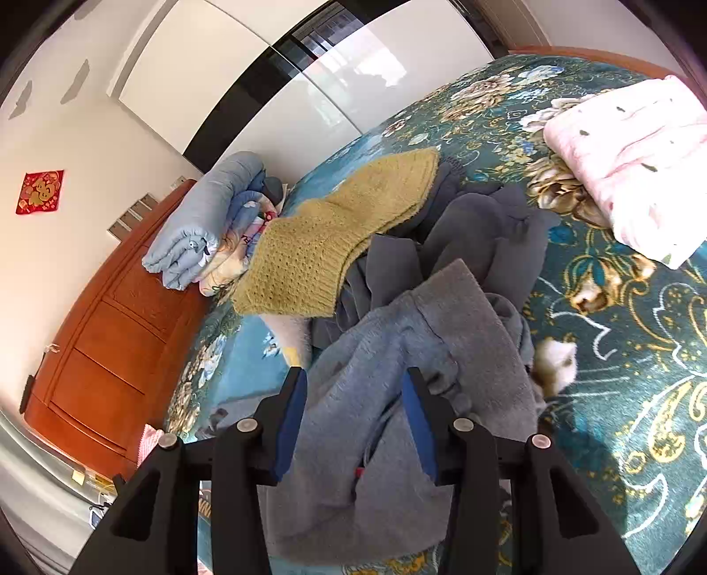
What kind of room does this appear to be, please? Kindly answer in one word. Bedroom
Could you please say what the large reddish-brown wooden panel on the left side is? A wooden headboard
Tell which is farther away: the olive open-knit sweater at (335,239) or the dark grey garment at (481,230). Answer in JSON. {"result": "olive open-knit sweater"}
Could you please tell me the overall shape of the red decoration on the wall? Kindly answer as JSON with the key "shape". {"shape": "square"}
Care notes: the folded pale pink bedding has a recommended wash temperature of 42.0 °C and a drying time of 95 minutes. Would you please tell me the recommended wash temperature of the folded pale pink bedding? The recommended wash temperature of the folded pale pink bedding is 42.0 °C.
Tell me how far it is between the spot at (271,458) and the spot at (261,213). Answer in feet. Answer in JSON. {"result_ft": 4.4}
